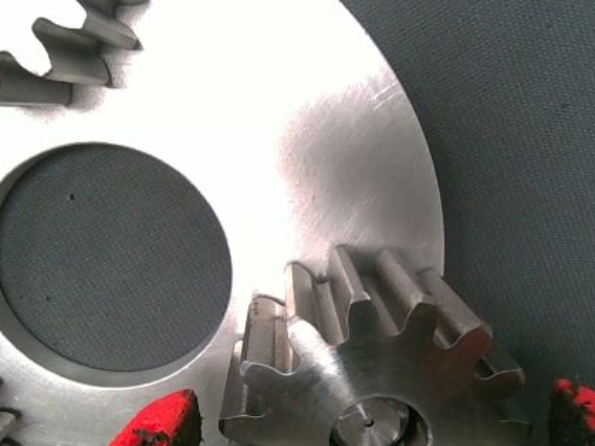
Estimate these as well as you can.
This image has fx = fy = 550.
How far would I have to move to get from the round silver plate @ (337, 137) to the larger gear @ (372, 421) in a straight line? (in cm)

5.2 centimetres

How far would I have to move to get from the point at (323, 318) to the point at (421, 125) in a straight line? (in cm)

4.8 centimetres

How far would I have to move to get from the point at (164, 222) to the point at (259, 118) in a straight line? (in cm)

3.0 centimetres

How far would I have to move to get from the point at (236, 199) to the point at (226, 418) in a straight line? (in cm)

4.2 centimetres

